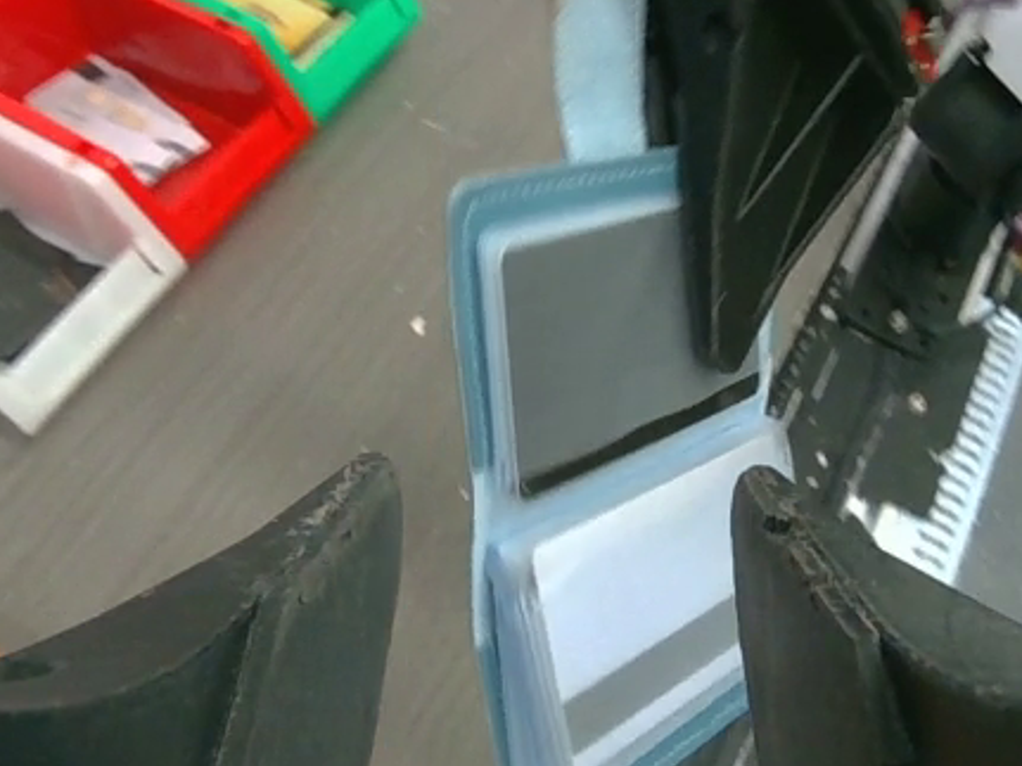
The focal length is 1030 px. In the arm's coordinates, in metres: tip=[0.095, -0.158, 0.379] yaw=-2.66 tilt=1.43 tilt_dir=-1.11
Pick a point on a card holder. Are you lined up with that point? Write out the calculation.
Card holder: at (596, 401)
Where the gripper would land if lowered straight down: (514, 634)
Offset right in the image ≈ 0.014 m
Offset up in the image ≈ 0.044 m
Image right, in the arm's axes = (cos(yaw), sin(yaw)) = (cos(-2.66), sin(-2.66)) = (-0.886, -0.463)
Image up, in the arm's axes = (-sin(yaw), cos(yaw)) = (0.463, -0.886)
Move = offset right × image right + offset up × image up = 0.014 × (-0.886, -0.463) + 0.044 × (0.463, -0.886) = (0.008, -0.045) m
Target = tip + move = (0.095, -0.158) + (0.008, -0.045) = (0.103, -0.203) m
Length of the move = √(0.008² + (-0.045)²) = 0.046 m
Lined up (within 0.02 m)? 0.046 ≥ 0.02, so no
